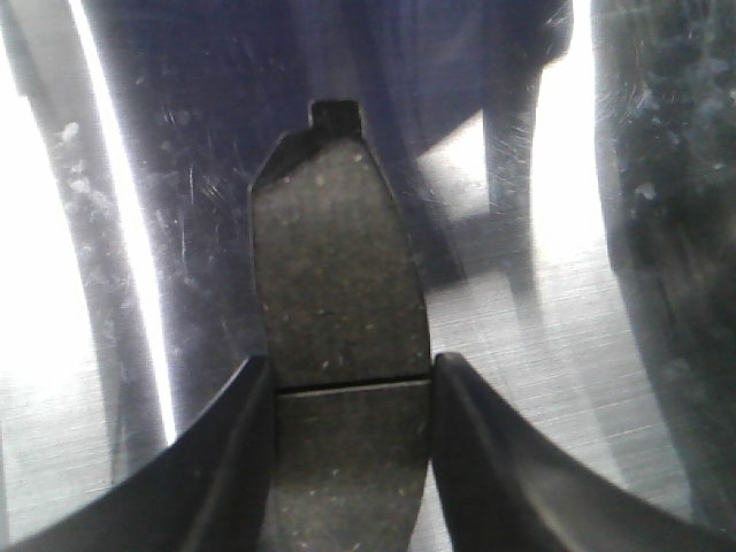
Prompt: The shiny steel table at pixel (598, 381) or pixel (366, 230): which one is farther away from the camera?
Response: shiny steel table at pixel (598, 381)

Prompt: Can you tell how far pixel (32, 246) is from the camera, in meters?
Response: 0.273

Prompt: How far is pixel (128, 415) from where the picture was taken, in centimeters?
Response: 26.2

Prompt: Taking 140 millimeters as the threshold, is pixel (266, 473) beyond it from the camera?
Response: nope

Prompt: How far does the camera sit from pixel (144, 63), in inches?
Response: 11.6

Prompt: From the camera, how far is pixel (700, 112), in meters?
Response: 0.327

